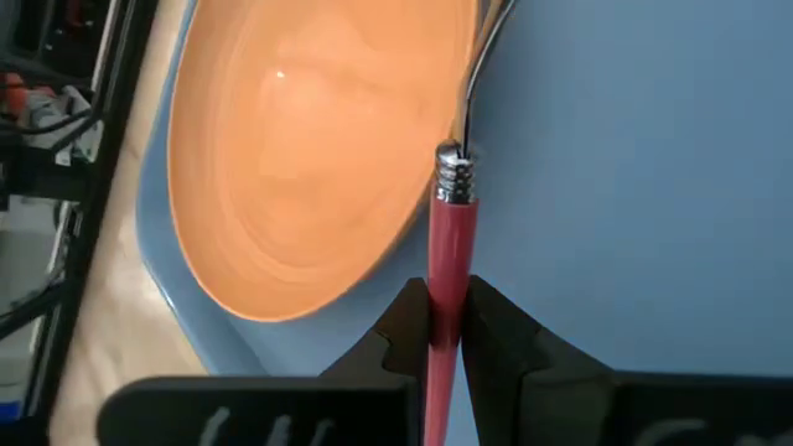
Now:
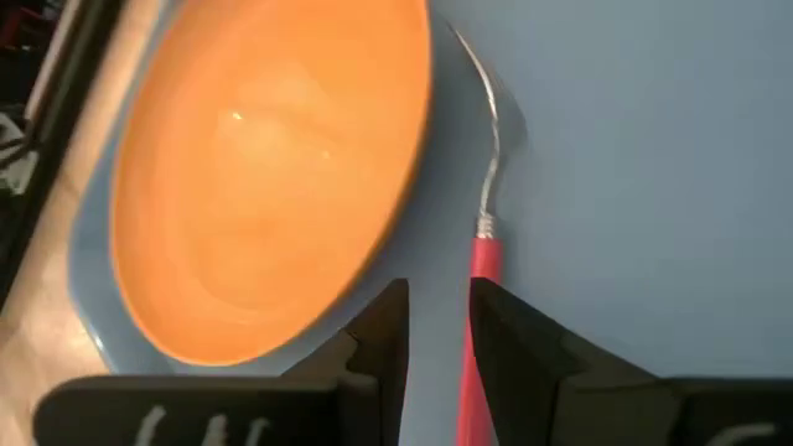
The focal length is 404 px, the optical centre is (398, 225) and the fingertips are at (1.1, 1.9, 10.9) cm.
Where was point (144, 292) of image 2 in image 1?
[203, 252]
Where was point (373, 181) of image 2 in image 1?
[416, 135]
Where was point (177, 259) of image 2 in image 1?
[231, 219]
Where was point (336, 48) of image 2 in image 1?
out of view
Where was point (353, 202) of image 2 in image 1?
[396, 158]
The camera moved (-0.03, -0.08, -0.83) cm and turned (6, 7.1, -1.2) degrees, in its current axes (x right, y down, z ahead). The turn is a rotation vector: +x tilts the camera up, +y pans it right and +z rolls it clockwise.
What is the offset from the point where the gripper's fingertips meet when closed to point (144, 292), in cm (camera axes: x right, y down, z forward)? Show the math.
Same point in image 1: (203, 252)
Lens distortion: small, but there's too little parallax to triangulate reliably
Depth ≈ 23.3 cm
Right of the camera ≈ -14.8 cm
Down from the camera ≈ 4.0 cm
From the fingertips = (right, down, depth) - fingertips = (-14.8, 4.0, 23.3) - (1.1, 1.9, 10.9) = (-15.9, 2.1, 12.4) cm
If I closed now, would that point be between the fingertips? no
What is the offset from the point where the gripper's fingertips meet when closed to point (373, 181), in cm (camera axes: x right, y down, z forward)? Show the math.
Same point in image 1: (416, 135)
Lens distortion: small
Corrected for the turn = (416, 135) rotated by (-6, -7.1, 1.2) degrees = (367, 178)
Shift in x = 367 - 373 = -6 px, too small to triangulate
Depth ≈ 17.8 cm
Right of the camera = (x - centre x) × depth / focal length = (373 - 398) × 17.8 / 404 = -1.1 cm
Down from the camera = (y - centre y) × depth / focal length = (181 - 225) × 17.8 / 404 = -1.9 cm
From the fingertips = (right, down, depth) - fingertips = (-1.1, -1.9, 17.8) - (1.1, 1.9, 10.9) = (-2.2, -3.8, 6.9) cm
If I closed now, would that point be between the fingertips? no
